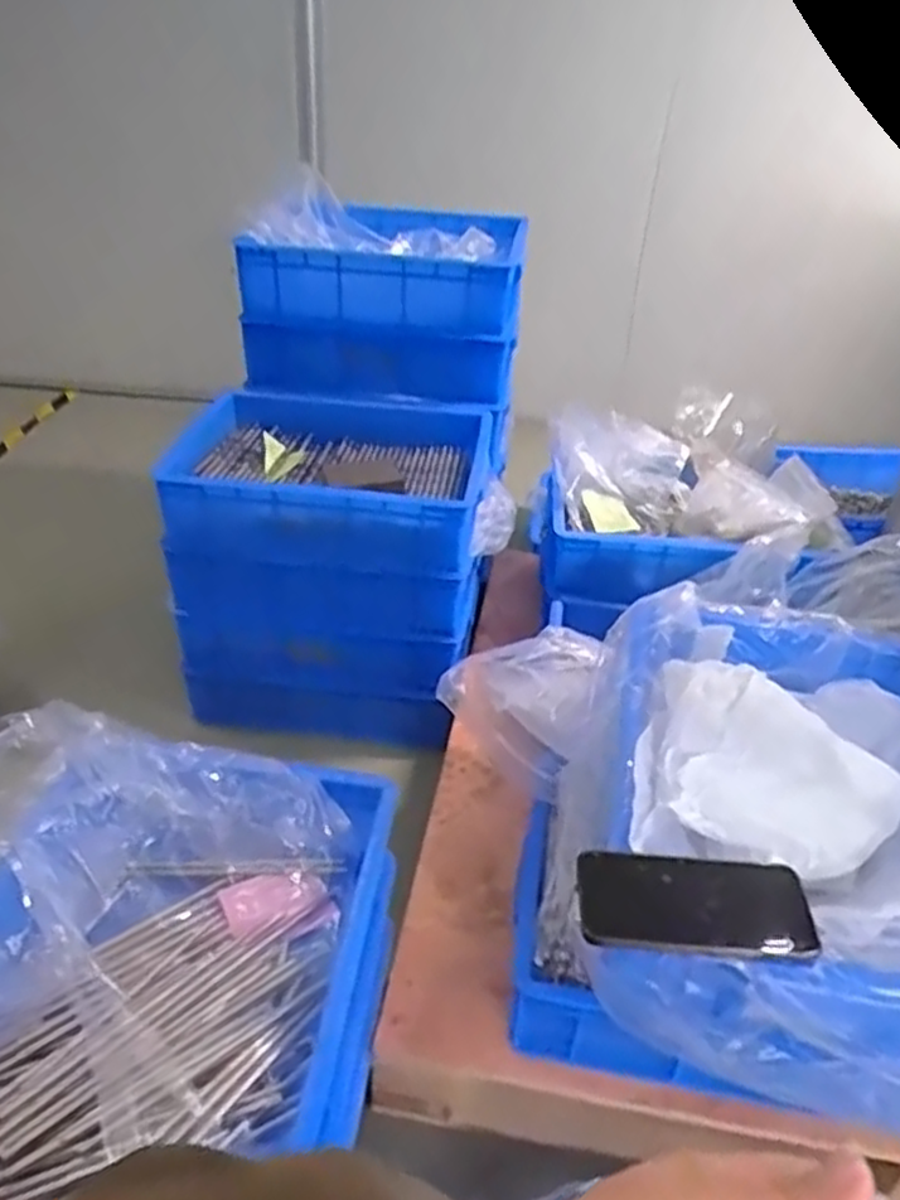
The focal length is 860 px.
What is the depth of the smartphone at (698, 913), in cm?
60.9
